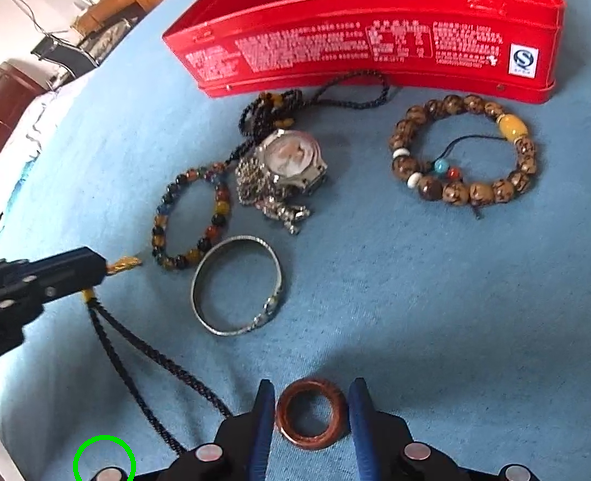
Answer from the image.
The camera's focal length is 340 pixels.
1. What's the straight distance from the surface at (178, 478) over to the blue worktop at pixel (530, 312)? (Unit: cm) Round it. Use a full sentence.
distance from the surface at (178, 478) to the blue worktop at pixel (530, 312) is roughly 13 cm
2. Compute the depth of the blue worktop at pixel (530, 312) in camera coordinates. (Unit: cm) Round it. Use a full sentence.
In camera coordinates, the blue worktop at pixel (530, 312) has a depth of 11 cm.
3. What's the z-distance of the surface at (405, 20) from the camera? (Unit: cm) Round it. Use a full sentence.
By my estimate, the surface at (405, 20) is 14 cm from the camera.
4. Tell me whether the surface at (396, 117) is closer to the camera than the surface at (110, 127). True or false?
true
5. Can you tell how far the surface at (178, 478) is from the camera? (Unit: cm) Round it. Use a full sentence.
The distance from the camera to the surface at (178, 478) is 5 cm.
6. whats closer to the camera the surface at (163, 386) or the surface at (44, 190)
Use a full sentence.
Of the surface at (163, 386) and the surface at (44, 190), the shallower in depth is the surface at (163, 386).
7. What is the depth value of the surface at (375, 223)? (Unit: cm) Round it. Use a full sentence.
Measured from the camera, the surface at (375, 223) is 15 cm away.
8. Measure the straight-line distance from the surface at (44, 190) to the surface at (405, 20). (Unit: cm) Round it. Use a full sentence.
The estimated distance from the surface at (405, 20) to the surface at (44, 190) is 41 cm.
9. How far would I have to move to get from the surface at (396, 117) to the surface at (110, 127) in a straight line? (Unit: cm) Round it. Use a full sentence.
As the crow flies, the surface at (396, 117) to the surface at (110, 127) is 29 cm.
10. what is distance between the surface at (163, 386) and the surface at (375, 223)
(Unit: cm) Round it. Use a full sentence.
As the crow flies, the surface at (163, 386) to the surface at (375, 223) is 13 cm.
